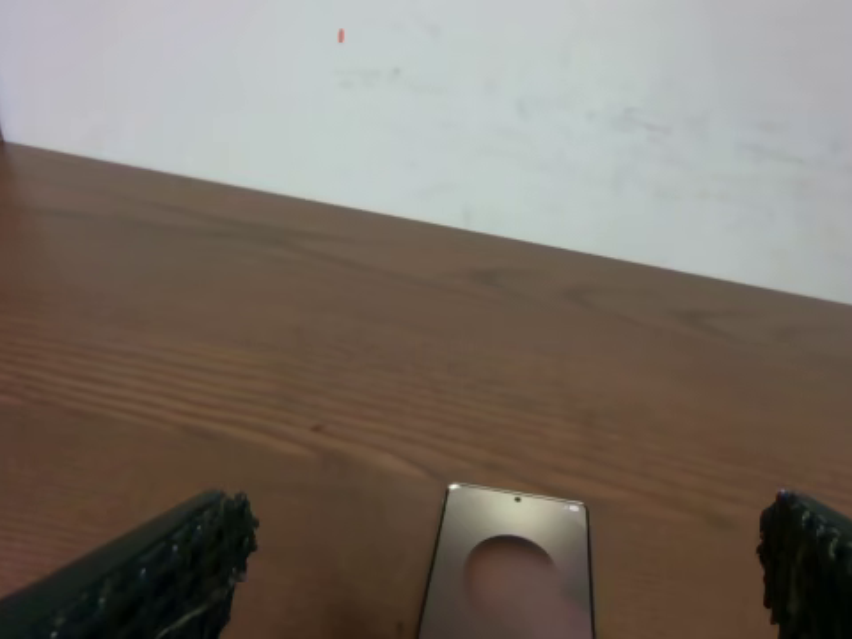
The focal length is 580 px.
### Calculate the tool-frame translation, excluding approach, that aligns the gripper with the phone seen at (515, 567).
Right 4 millimeters and down 156 millimeters

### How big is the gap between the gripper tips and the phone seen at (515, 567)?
About 200 millimeters

